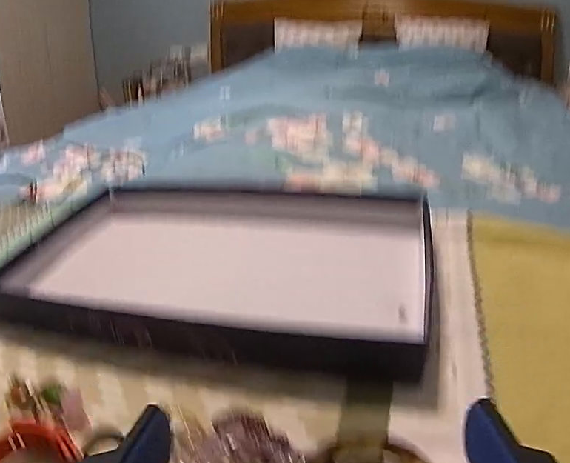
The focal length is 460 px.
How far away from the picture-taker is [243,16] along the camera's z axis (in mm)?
2277

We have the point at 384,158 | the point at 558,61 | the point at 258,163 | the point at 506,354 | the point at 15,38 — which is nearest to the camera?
the point at 506,354

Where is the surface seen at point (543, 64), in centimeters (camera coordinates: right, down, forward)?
(122.8, -85.8, 185.9)

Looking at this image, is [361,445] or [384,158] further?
[384,158]

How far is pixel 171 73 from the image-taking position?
2.610 m

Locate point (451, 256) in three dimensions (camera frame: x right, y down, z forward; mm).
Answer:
(122, 17, 320)

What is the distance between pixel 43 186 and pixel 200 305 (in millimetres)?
758

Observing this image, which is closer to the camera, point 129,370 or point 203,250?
point 129,370

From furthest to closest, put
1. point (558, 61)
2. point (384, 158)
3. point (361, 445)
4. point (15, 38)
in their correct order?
point (15, 38) → point (558, 61) → point (384, 158) → point (361, 445)

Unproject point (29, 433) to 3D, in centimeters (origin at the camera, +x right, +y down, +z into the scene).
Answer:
(-12.1, 8.9, 17.3)

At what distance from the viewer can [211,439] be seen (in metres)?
0.187

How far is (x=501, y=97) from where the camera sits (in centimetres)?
153.6

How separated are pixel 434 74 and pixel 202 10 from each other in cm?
144.8

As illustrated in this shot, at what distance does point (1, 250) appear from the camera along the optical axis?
38.7 cm

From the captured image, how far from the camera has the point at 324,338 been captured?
207mm

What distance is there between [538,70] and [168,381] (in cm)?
226.7

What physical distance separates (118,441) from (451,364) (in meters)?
0.172

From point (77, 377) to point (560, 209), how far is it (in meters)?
0.665

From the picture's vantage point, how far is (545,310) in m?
0.253

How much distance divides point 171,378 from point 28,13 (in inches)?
108.90

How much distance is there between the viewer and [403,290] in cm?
28.4

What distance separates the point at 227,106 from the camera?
3.742ft

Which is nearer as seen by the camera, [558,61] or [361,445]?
[361,445]
